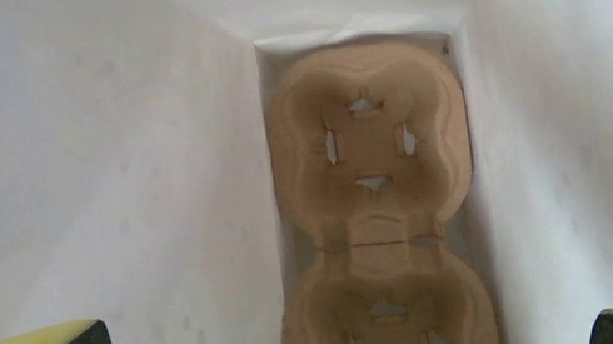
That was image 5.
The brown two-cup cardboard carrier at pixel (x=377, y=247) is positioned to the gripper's right.
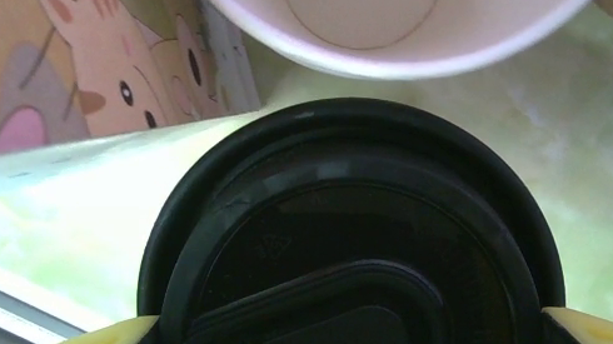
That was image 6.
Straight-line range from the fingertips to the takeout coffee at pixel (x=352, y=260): 1.8cm.
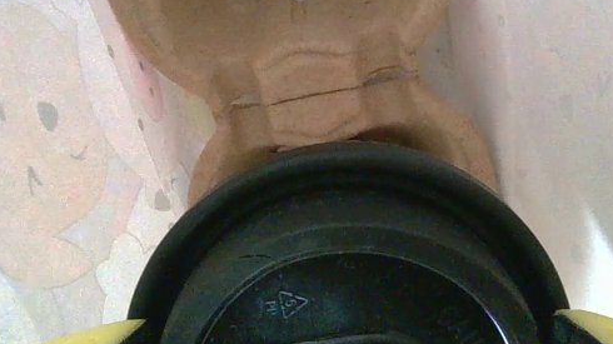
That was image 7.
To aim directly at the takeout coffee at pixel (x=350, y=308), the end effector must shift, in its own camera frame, up.
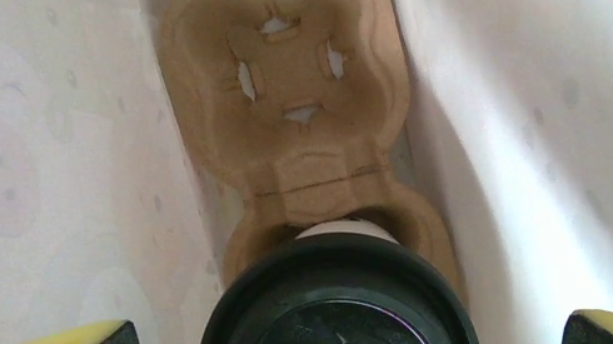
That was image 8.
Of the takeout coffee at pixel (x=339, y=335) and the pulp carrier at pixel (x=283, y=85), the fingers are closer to the takeout coffee.
